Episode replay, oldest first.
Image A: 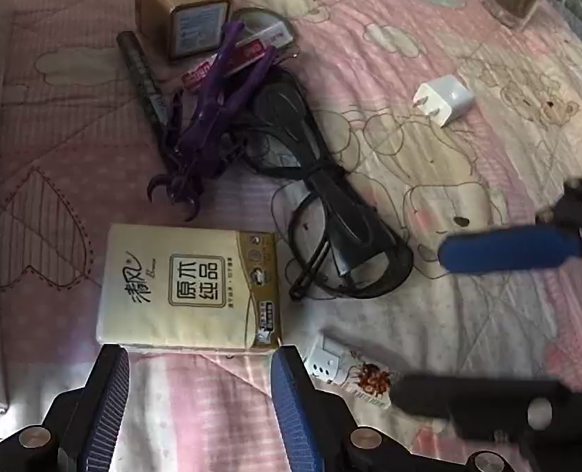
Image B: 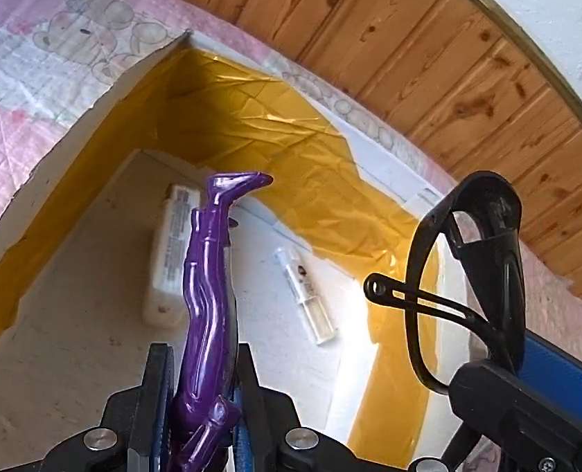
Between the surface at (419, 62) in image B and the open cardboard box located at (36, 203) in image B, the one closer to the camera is the open cardboard box located at (36, 203) in image B.
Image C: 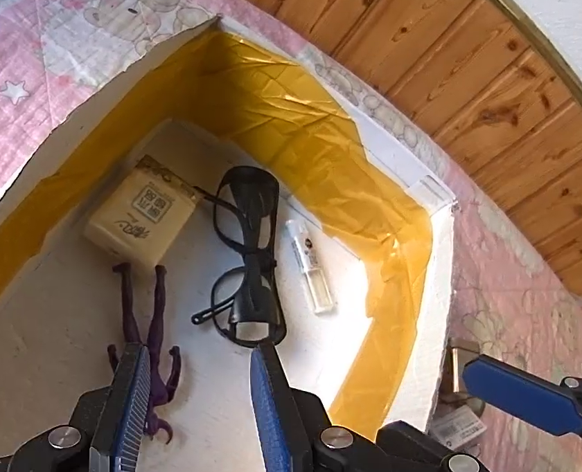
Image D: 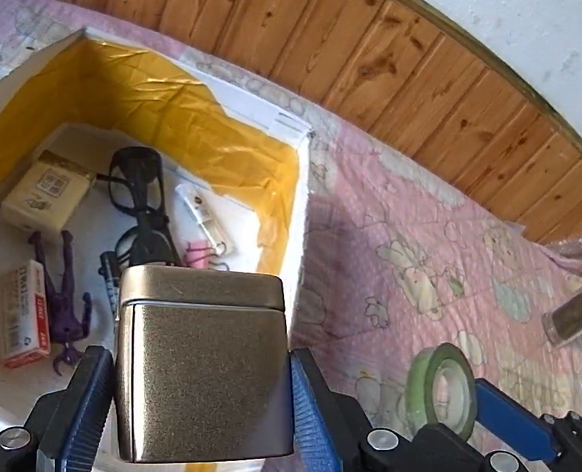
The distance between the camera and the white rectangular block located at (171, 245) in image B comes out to 8.6 inches.
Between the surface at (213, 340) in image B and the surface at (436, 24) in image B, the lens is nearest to the surface at (213, 340) in image B.
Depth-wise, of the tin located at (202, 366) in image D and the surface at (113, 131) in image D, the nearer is the tin located at (202, 366) in image D.
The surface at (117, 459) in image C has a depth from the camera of 2.6 inches.
